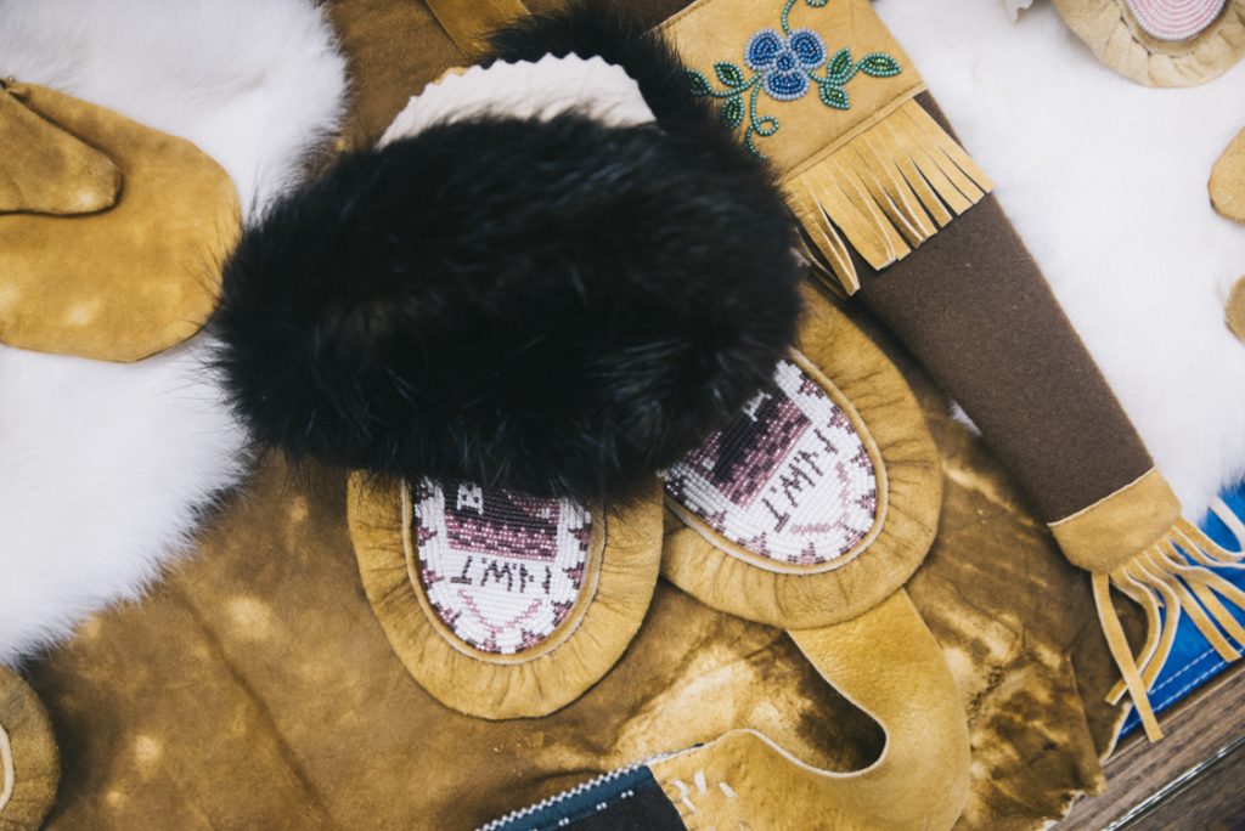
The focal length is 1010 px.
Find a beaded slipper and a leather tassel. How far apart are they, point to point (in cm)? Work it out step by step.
Beaded slipper: at (810, 487), depth: about 42.3 cm
Leather tassel: at (883, 192), depth: about 41.5 cm
Offset in the image plane: about 12.6 cm
Depth offset = 42.3 - 41.5 = 0.8 cm
Total distance = sqrt(offset in the image plane^2 + depth offset^2) = sqrt(12.6^2 + 0.8^2) = 12.6 cm
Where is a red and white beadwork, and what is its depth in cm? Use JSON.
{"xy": [783, 475], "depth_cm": 42.2}
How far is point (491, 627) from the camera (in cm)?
42.1
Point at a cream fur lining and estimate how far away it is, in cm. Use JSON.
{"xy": [524, 95], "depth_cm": 35.0}
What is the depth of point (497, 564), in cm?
41.9
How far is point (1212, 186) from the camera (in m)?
0.427
